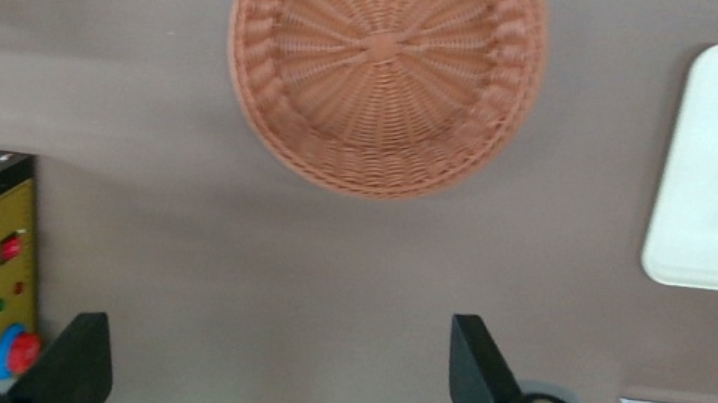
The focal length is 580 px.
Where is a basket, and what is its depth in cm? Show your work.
Location: (388, 48)
Edge pixels: (230, 40), (545, 40)
Size in the image = 545 - 230 = 315 px
True size ≈ 29.0 cm
Distance from the camera = focal length · true size / size in the image = 580 · 29.0 / 315 = 53.4 cm
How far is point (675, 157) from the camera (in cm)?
60.4
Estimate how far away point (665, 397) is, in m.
0.674
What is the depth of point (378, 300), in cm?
65.9
